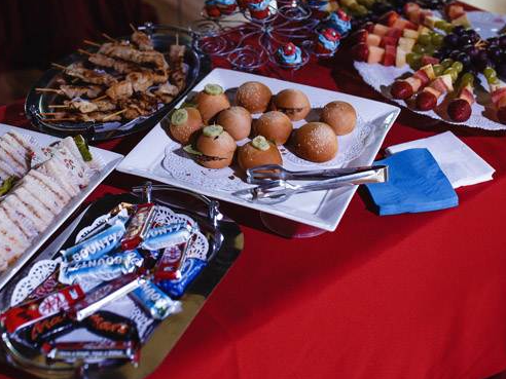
(1) Give me the longest visible dimension of the metal tongs at <318, 182>. Give it in metres. Reply in plain English.
Solution: I'd put the metal tongs at <318, 182> at 0.20 meters.
(2) Give me the longest visible dimension of the candy wrapper at <92, 351>. Give it in metres. Reply in plain English.
Solution: I'd put the candy wrapper at <92, 351> at 0.10 meters.
